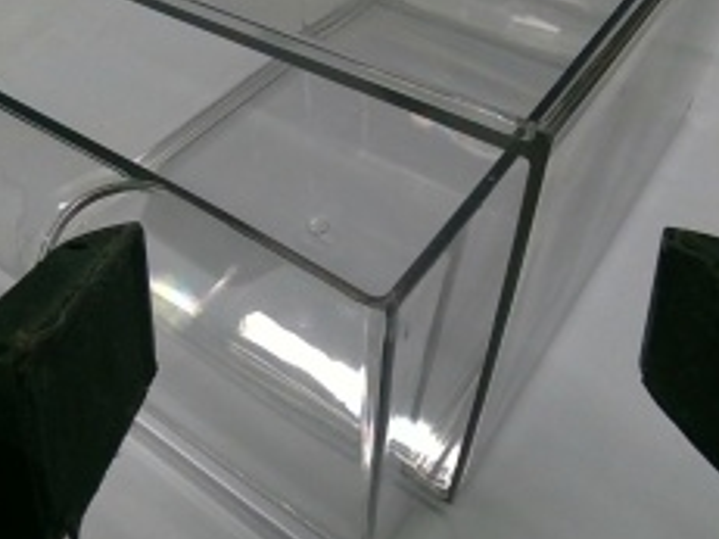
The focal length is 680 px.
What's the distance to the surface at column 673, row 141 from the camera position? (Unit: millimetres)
252 millimetres
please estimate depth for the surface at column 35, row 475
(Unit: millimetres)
67 millimetres
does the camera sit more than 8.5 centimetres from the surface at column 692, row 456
yes
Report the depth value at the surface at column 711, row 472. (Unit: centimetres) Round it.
17 centimetres
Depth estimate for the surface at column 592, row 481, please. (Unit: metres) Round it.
0.17 metres
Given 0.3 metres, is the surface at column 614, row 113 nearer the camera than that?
yes
